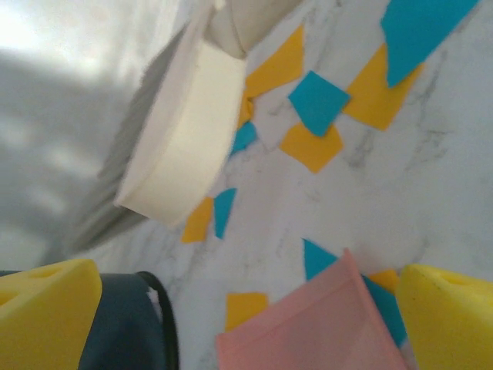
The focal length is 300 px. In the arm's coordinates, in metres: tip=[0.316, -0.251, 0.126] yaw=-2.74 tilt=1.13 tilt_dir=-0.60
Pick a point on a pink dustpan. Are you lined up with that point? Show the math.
Pink dustpan: at (327, 325)
Where the gripper would land if it went straight down: (404, 286)
Gap right in the image ≈ -0.051 m
Gap up in the image ≈ -0.023 m
Image right, in the arm's axes = (cos(yaw), sin(yaw)) = (cos(-2.74), sin(-2.74)) = (-0.920, -0.391)
Image up, in the arm's axes = (-sin(yaw), cos(yaw)) = (0.391, -0.920)
Move = gap right * image right + gap up * image up = -0.051 * (-0.920, -0.391) + (-0.023) * (0.391, -0.920) = (0.038, 0.041) m
Target = tip + move = (0.316, -0.251) + (0.038, 0.041) = (0.354, -0.210) m
Length of the move = sqrt(0.038^2 + 0.041^2) = 0.056 m
Lined up (within 0.02 m)? 0.056 >= 0.02, so no
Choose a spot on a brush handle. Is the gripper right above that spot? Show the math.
Brush handle: at (240, 25)
Where the gripper would land if it went straight down: (404, 286)
Gap right in the image ≈ 0.005 m (measured in the arm's xy plane; from this camera angle, the point appears left of the landing spot)
Gap up in the image ≈ 0.096 m
Image right, in the arm's axes = (cos(yaw), sin(yaw)) = (cos(-2.74), sin(-2.74)) = (-0.920, -0.391)
Image up, in the arm's axes = (-sin(yaw), cos(yaw)) = (0.391, -0.920)
Move = gap right * image right + gap up * image up = 0.005 * (-0.920, -0.391) + 0.096 * (0.391, -0.920) = (0.033, -0.090) m
Target = tip + move = (0.316, -0.251) + (0.033, -0.090) = (0.349, -0.341) m
Length of the move = sqrt(0.033^2 + (-0.090)^2) = 0.096 m
Lined up (within 0.02 m)? 0.096 >= 0.02, so no
